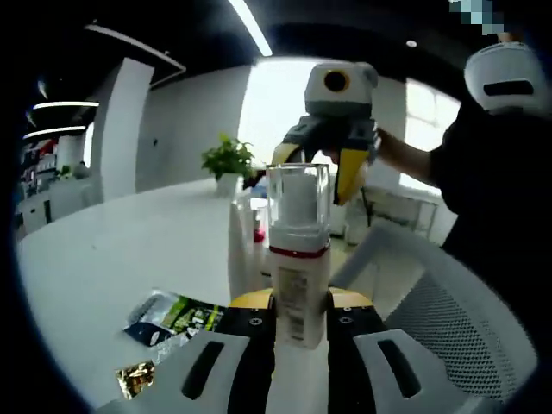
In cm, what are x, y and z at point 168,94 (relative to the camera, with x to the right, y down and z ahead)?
(-212.2, -200.2, 206.6)

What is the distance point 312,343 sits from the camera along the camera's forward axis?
0.097 meters

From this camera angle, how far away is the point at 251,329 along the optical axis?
6.6 centimetres

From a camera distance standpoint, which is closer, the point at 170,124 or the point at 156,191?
the point at 156,191

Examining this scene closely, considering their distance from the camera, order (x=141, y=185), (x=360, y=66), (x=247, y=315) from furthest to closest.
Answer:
1. (x=141, y=185)
2. (x=360, y=66)
3. (x=247, y=315)

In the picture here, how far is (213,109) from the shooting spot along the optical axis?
217.5 centimetres

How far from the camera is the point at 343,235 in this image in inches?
97.06

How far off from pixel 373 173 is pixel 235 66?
256.1cm

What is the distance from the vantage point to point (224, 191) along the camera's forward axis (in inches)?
40.55

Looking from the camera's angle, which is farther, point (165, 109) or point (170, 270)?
point (165, 109)

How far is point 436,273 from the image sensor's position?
0.520ft

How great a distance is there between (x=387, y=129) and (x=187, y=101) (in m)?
3.032

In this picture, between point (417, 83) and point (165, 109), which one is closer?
point (417, 83)

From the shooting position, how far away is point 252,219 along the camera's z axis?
20.0 centimetres

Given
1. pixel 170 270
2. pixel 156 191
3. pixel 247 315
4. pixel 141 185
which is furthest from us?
pixel 141 185

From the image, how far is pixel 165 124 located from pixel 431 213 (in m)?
4.322

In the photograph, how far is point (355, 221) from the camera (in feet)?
7.552

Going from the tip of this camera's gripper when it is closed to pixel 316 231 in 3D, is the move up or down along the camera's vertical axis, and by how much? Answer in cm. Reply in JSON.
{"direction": "up", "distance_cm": 4.2}

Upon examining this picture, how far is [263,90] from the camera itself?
2119 mm

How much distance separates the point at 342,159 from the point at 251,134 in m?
2.462

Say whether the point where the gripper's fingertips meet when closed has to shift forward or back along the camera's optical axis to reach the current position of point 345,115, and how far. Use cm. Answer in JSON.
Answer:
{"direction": "forward", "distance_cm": 4.7}

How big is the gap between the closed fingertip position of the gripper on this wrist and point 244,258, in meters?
0.065

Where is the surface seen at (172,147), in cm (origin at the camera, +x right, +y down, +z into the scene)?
(-189.4, -102.7, 228.2)

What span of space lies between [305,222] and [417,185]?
2.770 meters

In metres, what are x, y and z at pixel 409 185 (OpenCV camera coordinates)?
(1.629, -0.376, 2.200)

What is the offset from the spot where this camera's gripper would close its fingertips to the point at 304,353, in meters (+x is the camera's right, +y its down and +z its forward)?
(0.016, 0.127, 0.057)

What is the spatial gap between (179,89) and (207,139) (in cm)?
118.0
